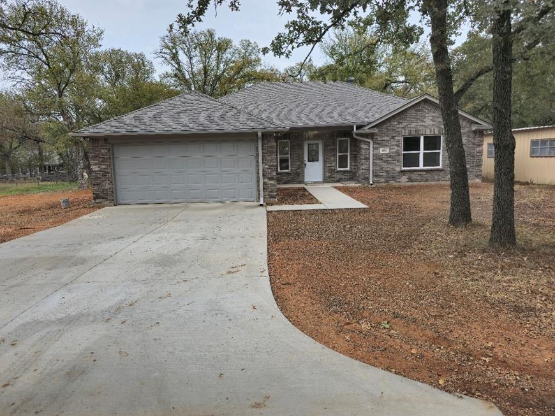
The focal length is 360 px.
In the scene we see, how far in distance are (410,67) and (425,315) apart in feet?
95.0

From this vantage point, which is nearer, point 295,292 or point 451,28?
point 295,292

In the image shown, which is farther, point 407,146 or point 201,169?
point 407,146

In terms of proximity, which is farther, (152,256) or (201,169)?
(201,169)

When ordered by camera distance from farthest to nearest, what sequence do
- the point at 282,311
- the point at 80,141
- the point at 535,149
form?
the point at 80,141 → the point at 535,149 → the point at 282,311

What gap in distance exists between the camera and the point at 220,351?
329 cm

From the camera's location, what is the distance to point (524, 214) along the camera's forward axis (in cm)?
926

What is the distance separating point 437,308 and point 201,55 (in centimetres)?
3095

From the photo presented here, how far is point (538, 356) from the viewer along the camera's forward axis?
3219mm

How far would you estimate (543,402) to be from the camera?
2631 millimetres

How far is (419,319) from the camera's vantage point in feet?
12.8

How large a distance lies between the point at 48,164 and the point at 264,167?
53.0 m

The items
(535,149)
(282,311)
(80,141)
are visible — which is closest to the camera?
(282,311)

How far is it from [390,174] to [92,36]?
18277mm

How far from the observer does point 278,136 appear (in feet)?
53.9

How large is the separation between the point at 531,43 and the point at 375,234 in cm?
410

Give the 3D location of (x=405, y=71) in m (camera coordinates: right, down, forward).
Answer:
(10.21, -10.98, 29.40)

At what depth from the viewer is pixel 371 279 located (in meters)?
5.03

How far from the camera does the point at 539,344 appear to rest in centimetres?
340

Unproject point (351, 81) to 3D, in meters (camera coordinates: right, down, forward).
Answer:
(4.62, -8.01, 23.01)

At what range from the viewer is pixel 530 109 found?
25017 mm

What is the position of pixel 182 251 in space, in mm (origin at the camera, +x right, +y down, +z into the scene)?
(-1777, 800, 6656)

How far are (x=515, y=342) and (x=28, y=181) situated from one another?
38.1 meters
